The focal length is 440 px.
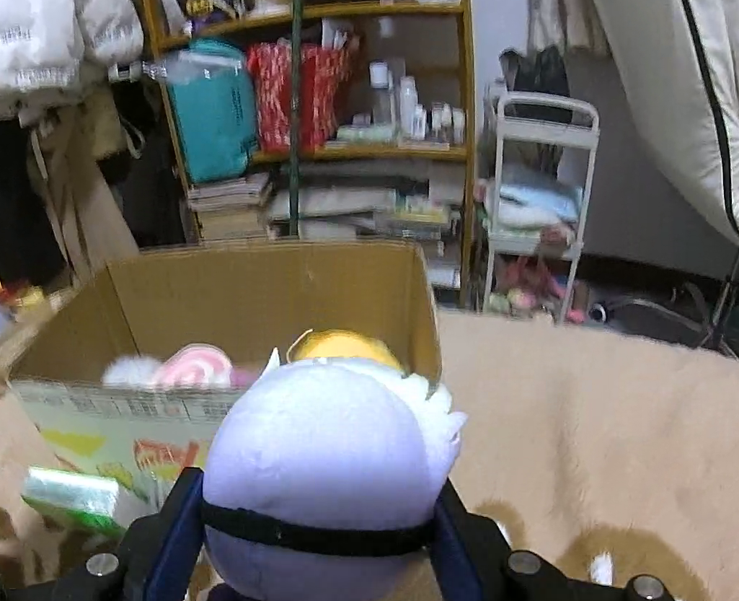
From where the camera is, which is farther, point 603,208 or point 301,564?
point 603,208

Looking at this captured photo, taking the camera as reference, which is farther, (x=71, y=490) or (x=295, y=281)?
(x=295, y=281)

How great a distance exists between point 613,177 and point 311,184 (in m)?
0.856

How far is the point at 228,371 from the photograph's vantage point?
0.285 meters

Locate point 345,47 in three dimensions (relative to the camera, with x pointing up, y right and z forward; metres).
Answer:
(0.560, -0.035, 0.867)

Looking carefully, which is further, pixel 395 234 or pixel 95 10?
pixel 395 234

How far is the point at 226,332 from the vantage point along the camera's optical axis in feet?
1.122

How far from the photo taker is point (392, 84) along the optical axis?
37.17 inches

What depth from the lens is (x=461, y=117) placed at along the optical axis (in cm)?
93.6

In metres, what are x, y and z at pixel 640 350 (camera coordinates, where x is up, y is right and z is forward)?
(-0.039, 0.274, 0.385)

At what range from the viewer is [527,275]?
43.77 inches

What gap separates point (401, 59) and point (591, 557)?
114.9cm

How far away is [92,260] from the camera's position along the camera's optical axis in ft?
3.344

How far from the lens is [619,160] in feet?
3.569

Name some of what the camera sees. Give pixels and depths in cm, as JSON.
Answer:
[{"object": "green tissue pack", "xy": [74, 494], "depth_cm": 19.8}, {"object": "cardboard box", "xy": [258, 296], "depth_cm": 32.6}, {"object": "wooden shelf", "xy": [467, 101], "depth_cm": 83.9}, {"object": "plush doll", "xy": [323, 462], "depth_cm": 9.0}]

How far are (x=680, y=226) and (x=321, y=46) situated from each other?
113.0 centimetres

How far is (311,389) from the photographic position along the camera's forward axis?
0.103 meters

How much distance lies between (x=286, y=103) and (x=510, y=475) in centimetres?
86.4
